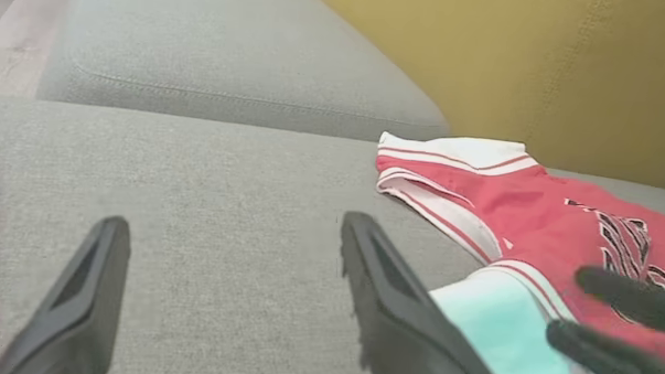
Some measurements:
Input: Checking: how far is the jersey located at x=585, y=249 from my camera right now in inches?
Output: The camera is separated from the jersey located at x=585, y=249 by 13.0 in.
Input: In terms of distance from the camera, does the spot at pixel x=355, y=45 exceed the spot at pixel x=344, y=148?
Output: yes
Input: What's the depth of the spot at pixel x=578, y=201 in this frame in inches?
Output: The spot at pixel x=578, y=201 appears at a camera distance of 17.9 in.
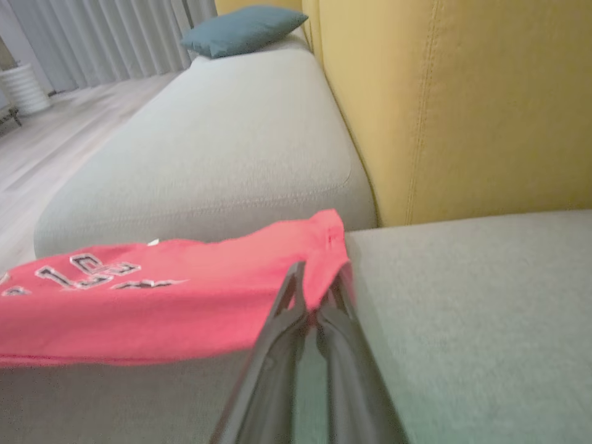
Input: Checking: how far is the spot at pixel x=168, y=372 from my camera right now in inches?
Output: The camera is separated from the spot at pixel x=168, y=372 by 7.6 in.
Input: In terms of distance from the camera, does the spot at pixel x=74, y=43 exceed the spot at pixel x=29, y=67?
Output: yes
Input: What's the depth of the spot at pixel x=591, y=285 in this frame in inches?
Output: The spot at pixel x=591, y=285 appears at a camera distance of 8.2 in.
